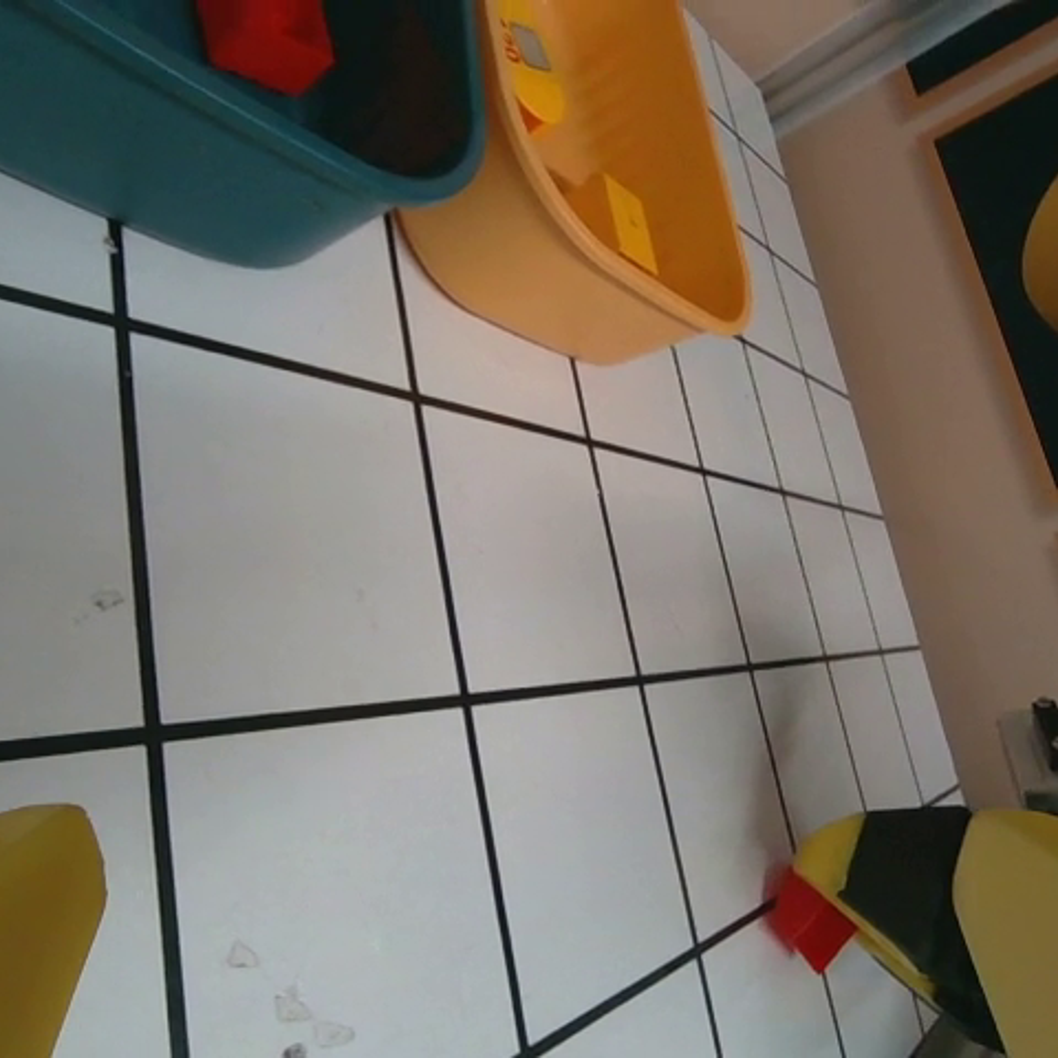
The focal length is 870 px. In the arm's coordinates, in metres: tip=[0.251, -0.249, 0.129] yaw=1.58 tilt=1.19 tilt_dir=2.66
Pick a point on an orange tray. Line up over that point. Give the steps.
Orange tray: at (508, 247)
Spot straight below the gripper: (38, 911)
Error right in the image ≈ 0.078 m
Error up in the image ≈ 0.203 m
Image right, in the arm's axes = (cos(yaw), sin(yaw)) = (cos(1.58), sin(1.58)) = (-0.009, 1.000)
Image up, in the arm's axes = (-sin(yaw), cos(yaw)) = (-1.000, -0.009)
Move = error right × image right + error up × image up = 0.078 × (-0.009, 1.000) + 0.203 × (-1.000, -0.009) = (-0.204, 0.076) m
Target = tip + move = (0.251, -0.249) + (-0.204, 0.076) = (0.047, -0.173) m
Distance to move = √((-0.204)² + 0.076²) = 0.218 m
Already lined up (within 0.02 m)? 0.218 ≥ 0.02, so no
